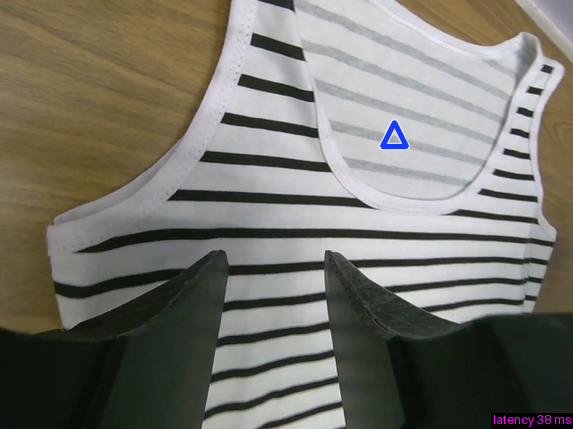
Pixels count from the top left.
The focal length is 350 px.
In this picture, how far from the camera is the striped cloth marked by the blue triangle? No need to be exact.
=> 0.22m.
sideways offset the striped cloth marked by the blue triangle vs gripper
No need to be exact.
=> Right: 0.07m.
